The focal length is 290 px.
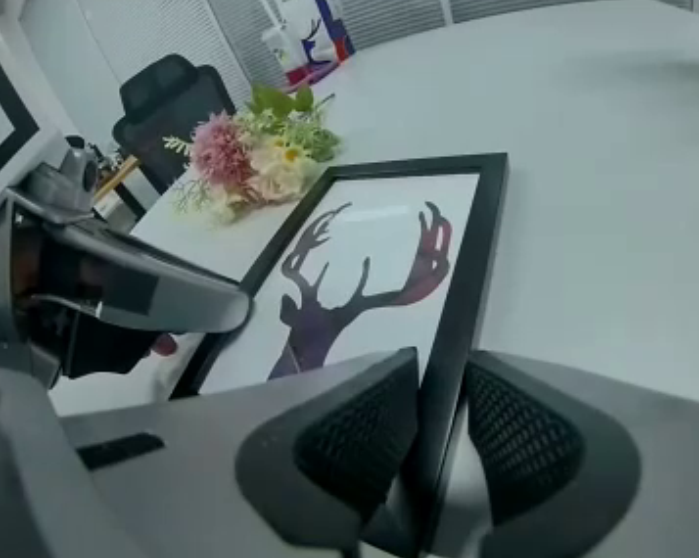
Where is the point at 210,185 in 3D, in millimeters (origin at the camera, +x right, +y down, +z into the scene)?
(-134, -82, 273)

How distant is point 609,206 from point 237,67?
1.87 meters

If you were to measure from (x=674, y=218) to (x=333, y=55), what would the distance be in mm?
843

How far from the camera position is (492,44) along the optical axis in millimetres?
347

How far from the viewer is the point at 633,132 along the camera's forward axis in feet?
0.41

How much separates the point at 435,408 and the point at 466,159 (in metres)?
0.14

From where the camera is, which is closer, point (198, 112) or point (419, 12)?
point (419, 12)

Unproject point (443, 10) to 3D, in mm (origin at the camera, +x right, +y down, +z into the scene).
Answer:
(316, -1093, 859)

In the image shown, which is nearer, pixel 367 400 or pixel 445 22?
pixel 367 400

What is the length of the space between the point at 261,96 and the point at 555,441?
1.057 ft

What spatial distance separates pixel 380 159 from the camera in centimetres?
24.8

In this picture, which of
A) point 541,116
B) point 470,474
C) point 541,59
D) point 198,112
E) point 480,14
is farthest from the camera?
point 198,112

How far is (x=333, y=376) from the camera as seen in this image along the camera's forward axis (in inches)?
3.88

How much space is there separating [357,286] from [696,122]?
269 mm

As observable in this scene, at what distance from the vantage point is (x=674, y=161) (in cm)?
9.8

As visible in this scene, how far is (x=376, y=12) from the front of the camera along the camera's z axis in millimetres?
966

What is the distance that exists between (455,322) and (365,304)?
0.05 meters

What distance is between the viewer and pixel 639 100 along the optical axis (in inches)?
5.30

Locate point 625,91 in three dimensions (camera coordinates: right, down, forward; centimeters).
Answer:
(23.5, -16.0, 14.8)

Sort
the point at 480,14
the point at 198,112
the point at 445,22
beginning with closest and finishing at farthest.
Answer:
the point at 480,14, the point at 445,22, the point at 198,112

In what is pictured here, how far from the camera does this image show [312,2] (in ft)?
1.84

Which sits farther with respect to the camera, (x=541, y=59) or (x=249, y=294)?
(x=541, y=59)

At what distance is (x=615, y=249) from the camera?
4.00 inches
